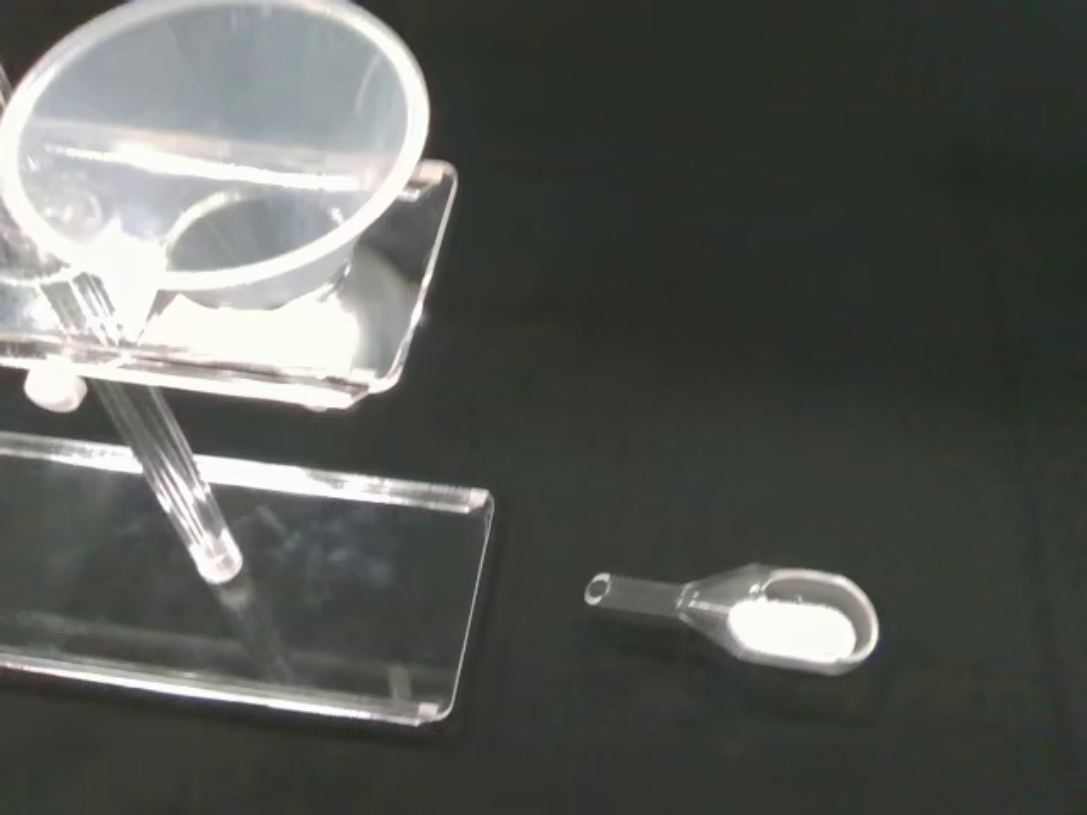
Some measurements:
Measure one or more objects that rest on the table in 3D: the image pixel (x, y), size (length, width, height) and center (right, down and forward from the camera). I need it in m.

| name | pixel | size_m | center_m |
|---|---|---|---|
| clear plastic scoop | [819, 622] | [0.105, 0.031, 0.026] | [0.069, 0.076, 0.382] |

